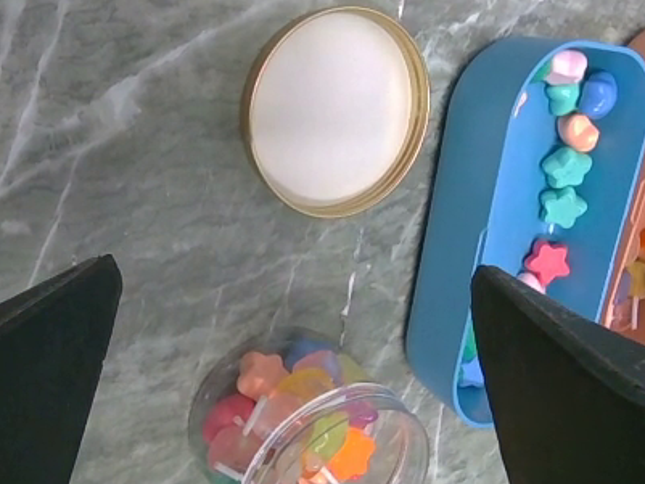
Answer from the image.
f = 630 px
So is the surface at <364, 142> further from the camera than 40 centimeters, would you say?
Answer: No
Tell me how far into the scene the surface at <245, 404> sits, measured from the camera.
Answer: Maybe 25.6 centimeters.
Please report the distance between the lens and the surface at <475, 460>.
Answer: 40.3 centimeters.
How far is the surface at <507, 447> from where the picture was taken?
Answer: The camera is 12.3 centimeters from the surface at <507, 447>.
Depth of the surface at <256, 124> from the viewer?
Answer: 24.1 centimeters.
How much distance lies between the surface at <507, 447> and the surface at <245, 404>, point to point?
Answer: The distance is about 15.1 centimeters.
